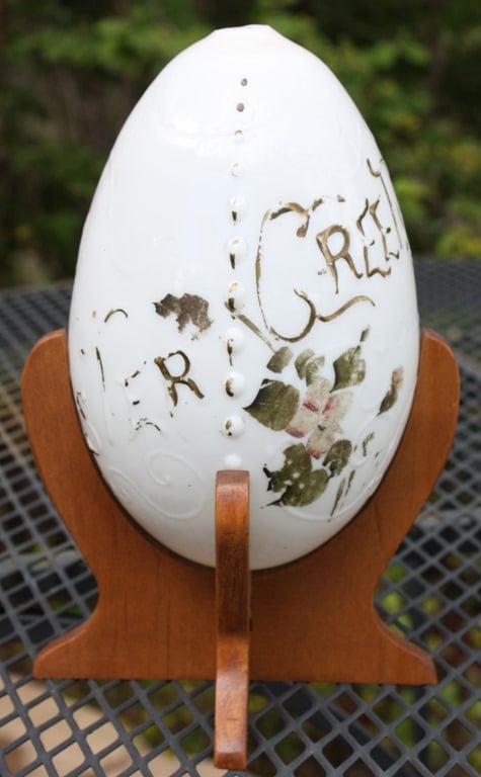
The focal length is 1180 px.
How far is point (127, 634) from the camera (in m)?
0.366
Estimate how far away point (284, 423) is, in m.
0.307
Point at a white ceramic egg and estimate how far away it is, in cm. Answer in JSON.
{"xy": [243, 301], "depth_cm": 29.8}
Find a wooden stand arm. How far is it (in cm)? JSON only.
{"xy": [232, 619], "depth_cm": 31.9}
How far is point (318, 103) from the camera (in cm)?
30.7
